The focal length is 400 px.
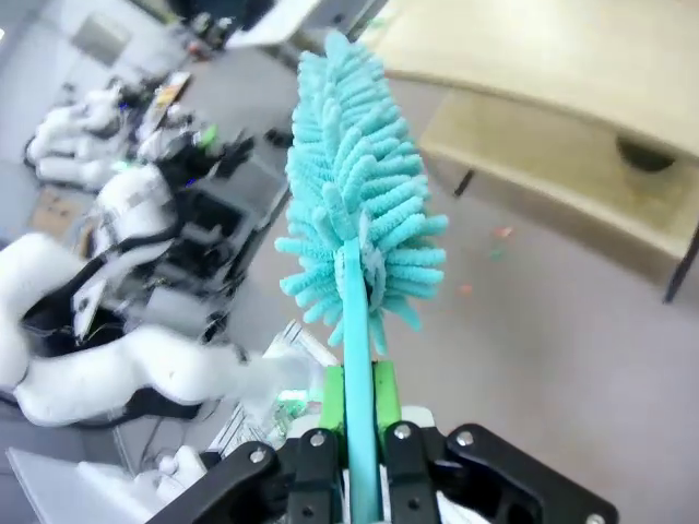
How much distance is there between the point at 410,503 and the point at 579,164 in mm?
437

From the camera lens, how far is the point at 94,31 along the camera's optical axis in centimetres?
379.3

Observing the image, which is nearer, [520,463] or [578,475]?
[520,463]

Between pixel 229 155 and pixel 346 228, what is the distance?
57.9 centimetres

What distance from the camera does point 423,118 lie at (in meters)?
0.76

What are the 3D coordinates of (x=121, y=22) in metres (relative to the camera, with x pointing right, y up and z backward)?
(-3.121, 3.386, -3.971)

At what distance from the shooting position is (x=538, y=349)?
505 millimetres

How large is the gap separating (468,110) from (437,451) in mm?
511

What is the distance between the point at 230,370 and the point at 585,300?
25.39 inches

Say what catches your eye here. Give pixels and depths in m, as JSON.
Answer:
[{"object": "duster handle", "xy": [356, 329], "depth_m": 0.137}, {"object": "shelf", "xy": [568, 67], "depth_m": 0.239}]

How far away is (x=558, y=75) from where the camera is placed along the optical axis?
243 mm

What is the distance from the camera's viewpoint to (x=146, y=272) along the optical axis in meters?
2.07

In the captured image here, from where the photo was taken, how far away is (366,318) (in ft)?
0.46

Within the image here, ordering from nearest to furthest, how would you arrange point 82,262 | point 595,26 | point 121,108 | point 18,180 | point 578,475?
point 595,26, point 578,475, point 82,262, point 121,108, point 18,180

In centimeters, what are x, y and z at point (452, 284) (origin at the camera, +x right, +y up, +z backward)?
(16.8, -2.5, -62.0)

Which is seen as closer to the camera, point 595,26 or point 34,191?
point 595,26

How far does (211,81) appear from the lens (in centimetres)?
384.0

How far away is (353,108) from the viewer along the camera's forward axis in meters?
0.20
